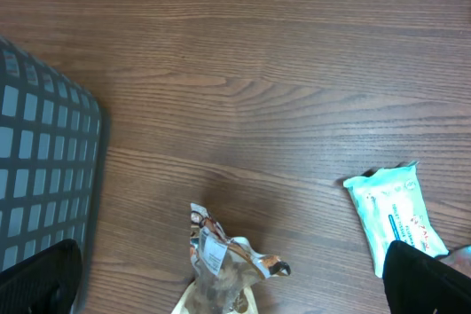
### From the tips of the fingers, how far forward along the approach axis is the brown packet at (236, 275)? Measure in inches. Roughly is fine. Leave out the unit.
6

